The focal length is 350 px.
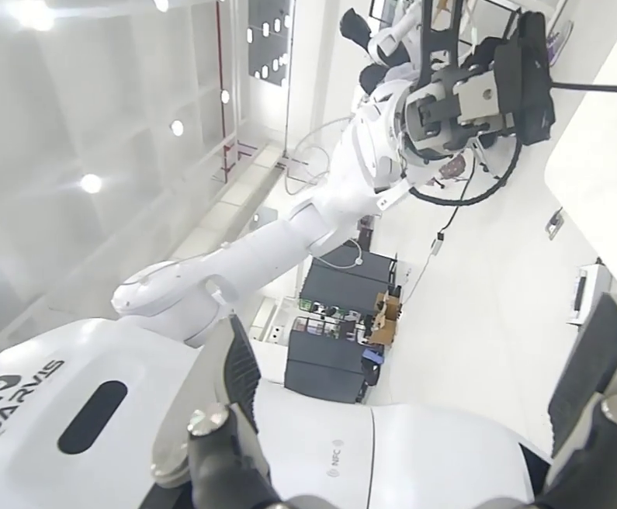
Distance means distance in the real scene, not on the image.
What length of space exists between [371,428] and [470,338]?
215.3 cm

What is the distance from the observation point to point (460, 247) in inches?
115.28

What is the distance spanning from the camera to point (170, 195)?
666.1cm

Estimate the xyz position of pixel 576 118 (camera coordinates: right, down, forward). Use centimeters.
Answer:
(47.2, -24.8, 53.2)

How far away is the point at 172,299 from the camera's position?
22.42 inches

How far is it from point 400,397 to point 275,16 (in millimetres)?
6596

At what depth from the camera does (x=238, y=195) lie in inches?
295.09

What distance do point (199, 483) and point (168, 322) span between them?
52.4 cm

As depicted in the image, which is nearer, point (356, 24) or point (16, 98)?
point (356, 24)

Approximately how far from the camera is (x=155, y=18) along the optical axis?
5.830 meters

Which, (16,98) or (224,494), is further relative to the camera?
(16,98)

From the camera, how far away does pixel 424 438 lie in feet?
1.190

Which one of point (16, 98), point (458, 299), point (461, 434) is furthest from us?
point (16, 98)

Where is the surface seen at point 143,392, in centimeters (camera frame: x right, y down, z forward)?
(-15.5, 14.2, 39.7)

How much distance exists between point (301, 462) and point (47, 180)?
554.5 cm

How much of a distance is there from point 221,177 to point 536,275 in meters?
6.767

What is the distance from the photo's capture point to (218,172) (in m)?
7.495

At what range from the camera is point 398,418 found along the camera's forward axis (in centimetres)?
39.3

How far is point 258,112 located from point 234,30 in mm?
1264

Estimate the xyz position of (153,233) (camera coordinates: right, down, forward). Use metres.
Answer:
(-2.280, -0.271, 6.499)

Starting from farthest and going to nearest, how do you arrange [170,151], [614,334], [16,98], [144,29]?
[170,151], [144,29], [16,98], [614,334]

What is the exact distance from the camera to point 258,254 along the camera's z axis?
58.7 cm

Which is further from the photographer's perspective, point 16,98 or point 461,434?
point 16,98
